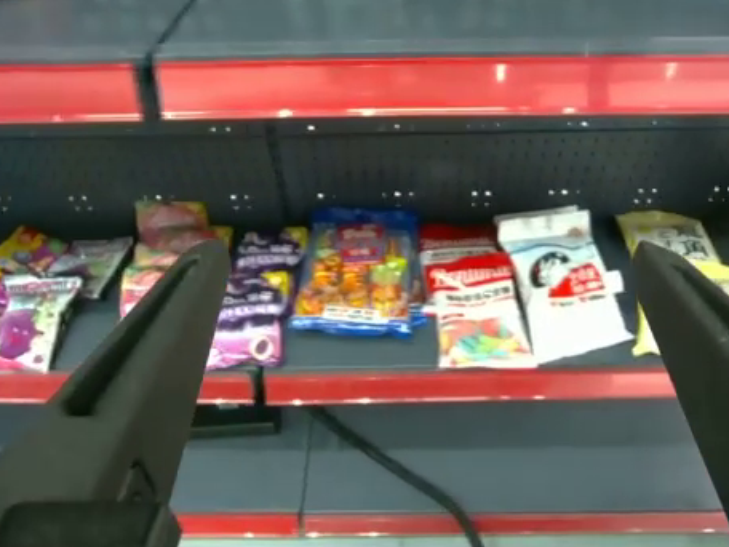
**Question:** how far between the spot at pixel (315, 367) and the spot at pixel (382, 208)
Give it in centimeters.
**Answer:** That's roughly 29.3 cm.

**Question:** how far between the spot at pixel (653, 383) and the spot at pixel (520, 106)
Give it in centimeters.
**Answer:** That's roughly 46.9 cm.

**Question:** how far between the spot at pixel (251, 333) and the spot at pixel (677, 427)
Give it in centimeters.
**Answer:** That's roughly 85.4 cm.

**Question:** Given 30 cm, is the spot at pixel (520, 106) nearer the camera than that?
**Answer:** No.

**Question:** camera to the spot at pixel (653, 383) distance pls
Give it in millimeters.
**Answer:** It's roughly 656 mm from the lens.

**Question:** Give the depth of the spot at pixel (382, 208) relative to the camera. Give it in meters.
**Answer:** I'd estimate 0.839 m.

